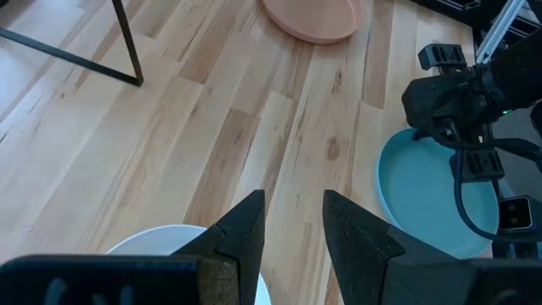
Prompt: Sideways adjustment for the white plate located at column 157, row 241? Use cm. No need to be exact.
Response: 13 cm left

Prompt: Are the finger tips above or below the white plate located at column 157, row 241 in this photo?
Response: above

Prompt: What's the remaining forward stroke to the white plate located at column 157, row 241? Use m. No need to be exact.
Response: roughly 0.13 m

